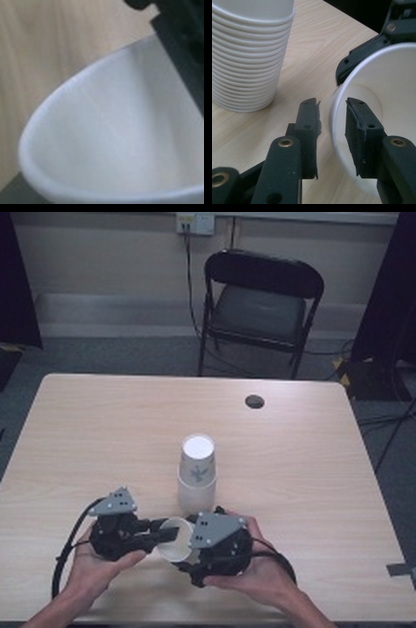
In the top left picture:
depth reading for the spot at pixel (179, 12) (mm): 87
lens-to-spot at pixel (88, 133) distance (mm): 89
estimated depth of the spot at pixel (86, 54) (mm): 232
